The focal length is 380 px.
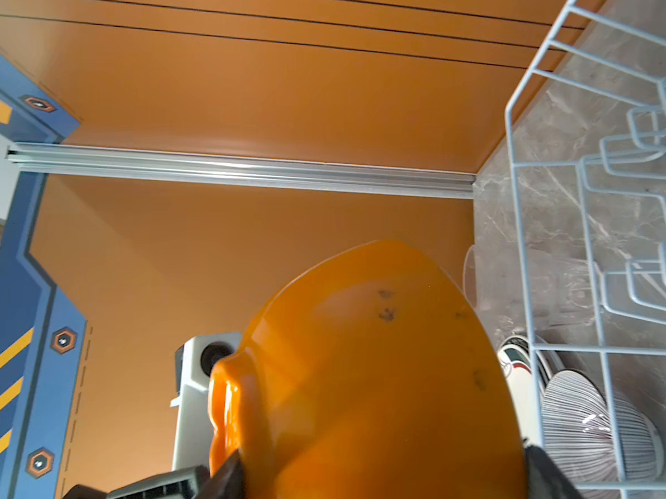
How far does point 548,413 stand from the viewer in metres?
0.342

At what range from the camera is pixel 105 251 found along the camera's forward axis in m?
0.827

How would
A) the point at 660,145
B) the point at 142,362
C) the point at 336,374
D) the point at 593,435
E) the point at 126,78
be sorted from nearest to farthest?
the point at 336,374 < the point at 660,145 < the point at 593,435 < the point at 126,78 < the point at 142,362

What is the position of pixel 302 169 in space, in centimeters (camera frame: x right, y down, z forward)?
(-5.9, -16.0, 82.5)

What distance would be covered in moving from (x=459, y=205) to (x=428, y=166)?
0.371 feet

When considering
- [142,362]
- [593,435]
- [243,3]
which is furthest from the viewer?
[142,362]

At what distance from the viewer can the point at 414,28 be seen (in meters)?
0.458

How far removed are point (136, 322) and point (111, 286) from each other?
85 millimetres

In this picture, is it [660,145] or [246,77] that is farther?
[246,77]

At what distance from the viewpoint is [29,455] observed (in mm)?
749

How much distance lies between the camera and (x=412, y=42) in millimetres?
478

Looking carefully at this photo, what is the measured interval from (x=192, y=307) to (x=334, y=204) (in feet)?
1.131

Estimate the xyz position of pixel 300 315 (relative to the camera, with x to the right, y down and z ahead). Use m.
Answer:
(-0.008, 0.016, 0.098)

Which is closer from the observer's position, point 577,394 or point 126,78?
point 577,394

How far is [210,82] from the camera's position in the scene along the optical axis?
0.606 meters

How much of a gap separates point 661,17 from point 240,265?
0.735 metres

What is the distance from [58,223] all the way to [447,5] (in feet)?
2.687

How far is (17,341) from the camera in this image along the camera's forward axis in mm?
791

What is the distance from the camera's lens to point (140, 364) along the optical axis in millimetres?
777

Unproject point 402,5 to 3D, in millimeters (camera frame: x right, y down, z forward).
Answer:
(82, -265, 430)

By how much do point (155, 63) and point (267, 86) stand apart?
0.150 m

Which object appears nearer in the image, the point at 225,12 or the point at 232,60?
the point at 225,12

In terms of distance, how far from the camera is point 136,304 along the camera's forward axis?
80.2cm
